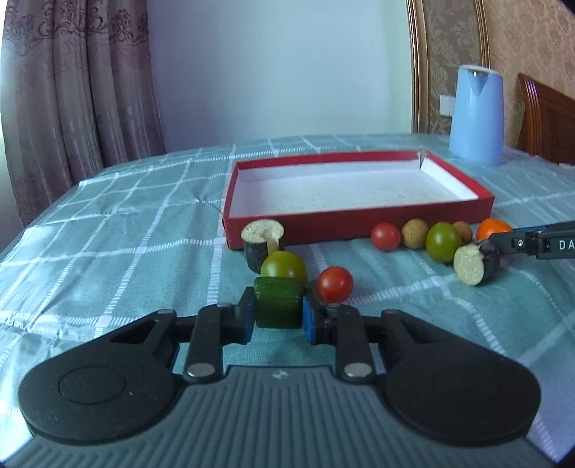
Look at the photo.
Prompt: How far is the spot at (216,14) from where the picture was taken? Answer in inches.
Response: about 36.3 in

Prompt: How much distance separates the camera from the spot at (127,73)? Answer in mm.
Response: about 928 mm

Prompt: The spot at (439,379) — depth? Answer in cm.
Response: about 5.0 cm

